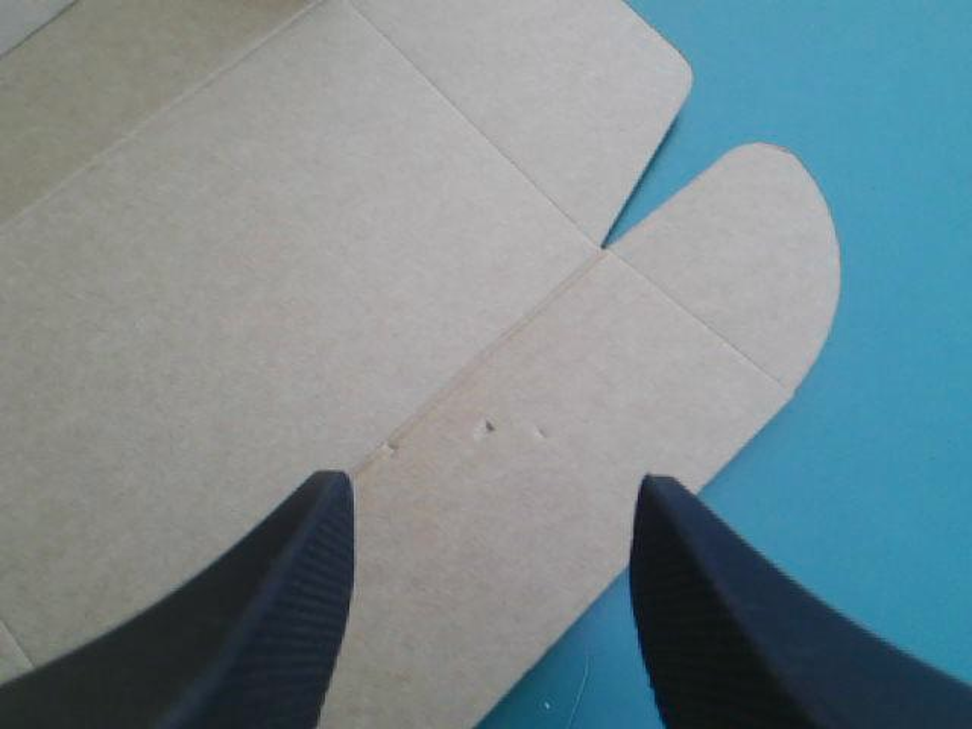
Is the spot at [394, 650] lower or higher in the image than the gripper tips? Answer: lower
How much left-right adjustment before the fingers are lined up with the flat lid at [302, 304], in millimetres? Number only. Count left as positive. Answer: 78
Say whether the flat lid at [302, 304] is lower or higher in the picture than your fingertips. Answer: higher
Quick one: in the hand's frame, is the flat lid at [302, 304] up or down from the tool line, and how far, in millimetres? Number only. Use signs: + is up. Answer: -28
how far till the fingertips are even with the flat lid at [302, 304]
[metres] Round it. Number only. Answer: 0.19
